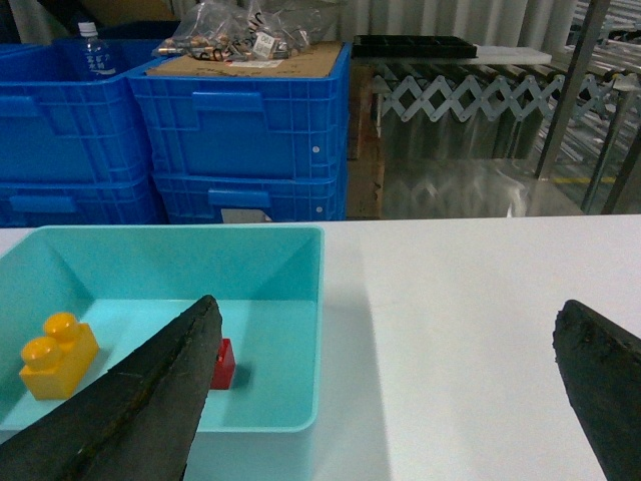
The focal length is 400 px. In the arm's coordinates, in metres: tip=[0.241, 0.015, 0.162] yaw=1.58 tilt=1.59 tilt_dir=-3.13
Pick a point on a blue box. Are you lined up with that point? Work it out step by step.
Blue box: at (270, 415)
Spot straight below the gripper: below the picture
Offset right in the picture: about -0.059 m
Offset up in the picture: about 0.156 m
Picture right, in the arm's axes = (cos(yaw), sin(yaw)) = (cos(1.58), sin(1.58)) = (-0.009, 1.000)
Picture up, in the arm's axes = (-sin(yaw), cos(yaw)) = (-1.000, -0.009)
Move = offset right * picture right + offset up * picture up = -0.059 * (-0.009, 1.000) + 0.156 * (-1.000, -0.009) = (-0.155, -0.060) m
New position = tip + move = (0.241, 0.015) + (-0.155, -0.060) = (0.086, -0.045) m
Distance to move = sqrt((-0.155)^2 + (-0.060)^2) = 0.166 m
Lined up (within 0.02 m)? 0.166 >= 0.02, so no
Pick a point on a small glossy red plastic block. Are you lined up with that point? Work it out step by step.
Small glossy red plastic block: at (225, 363)
Spot straight below the gripper: below the picture
Offset right in the picture: about -0.100 m
Offset up in the picture: about 0.184 m
Picture right, in the arm's axes = (cos(yaw), sin(yaw)) = (cos(1.58), sin(1.58)) = (-0.009, 1.000)
Picture up, in the arm's axes = (-sin(yaw), cos(yaw)) = (-1.000, -0.009)
Move = offset right * picture right + offset up * picture up = -0.100 * (-0.009, 1.000) + 0.184 * (-1.000, -0.009) = (-0.183, -0.102) m
New position = tip + move = (0.241, 0.015) + (-0.183, -0.102) = (0.058, -0.087) m
Distance to move = sqrt((-0.183)^2 + (-0.102)^2) = 0.210 m
Lined up (within 0.02 m)? 0.210 >= 0.02, so no
